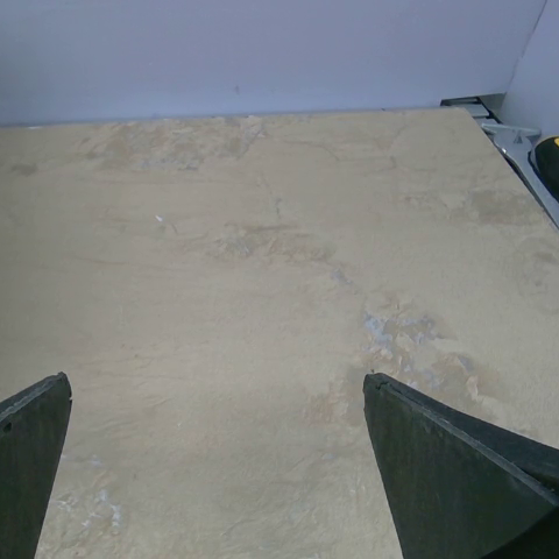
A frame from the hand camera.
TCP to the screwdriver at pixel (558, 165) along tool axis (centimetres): 27
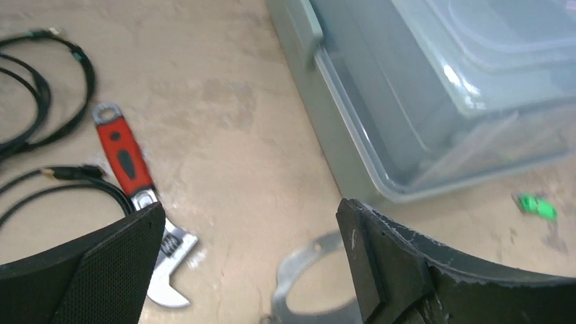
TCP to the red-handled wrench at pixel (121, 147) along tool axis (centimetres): 16
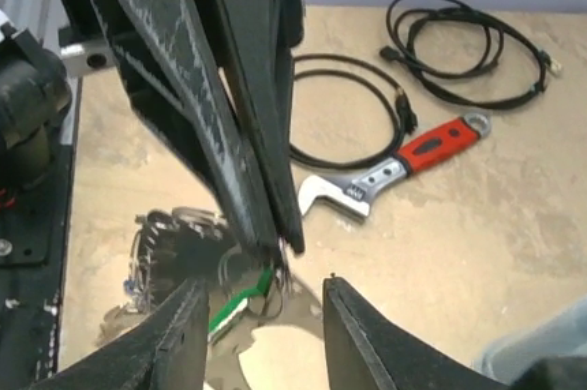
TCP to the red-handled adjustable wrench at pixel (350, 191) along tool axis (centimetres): 29
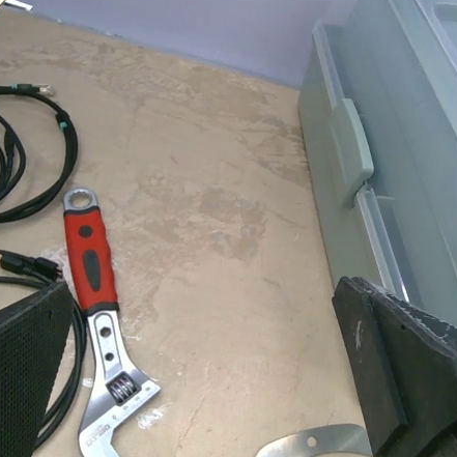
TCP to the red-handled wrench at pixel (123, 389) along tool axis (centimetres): 4
